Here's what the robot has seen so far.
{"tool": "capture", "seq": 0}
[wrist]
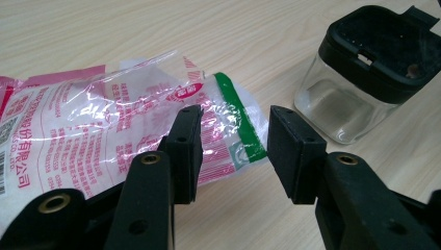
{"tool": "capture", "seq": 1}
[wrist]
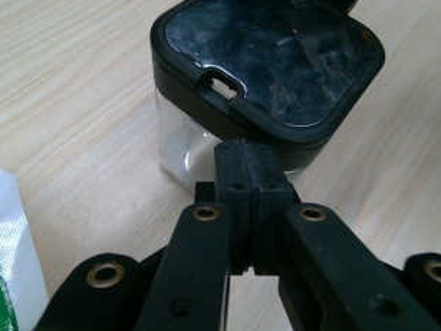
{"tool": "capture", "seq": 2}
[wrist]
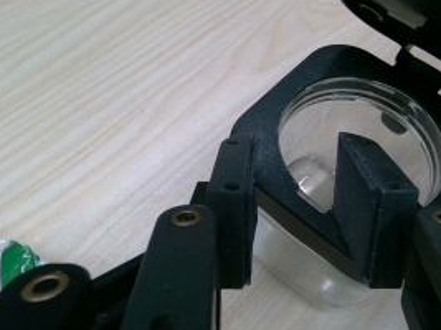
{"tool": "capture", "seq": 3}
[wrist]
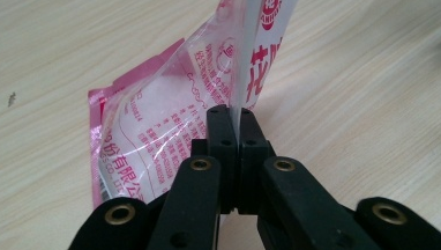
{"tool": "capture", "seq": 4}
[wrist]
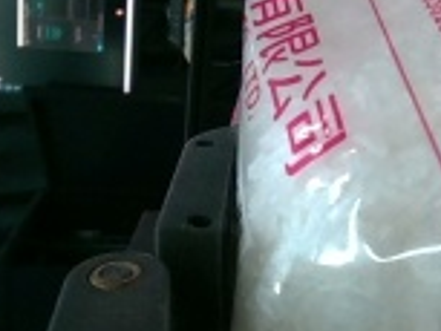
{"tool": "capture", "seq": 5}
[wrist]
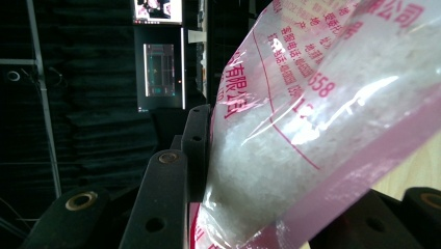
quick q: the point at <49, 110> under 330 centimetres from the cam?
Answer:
yes
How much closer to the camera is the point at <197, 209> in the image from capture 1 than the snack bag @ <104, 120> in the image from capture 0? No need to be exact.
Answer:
9 centimetres
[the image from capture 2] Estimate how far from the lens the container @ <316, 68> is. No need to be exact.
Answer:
approx. 12 centimetres
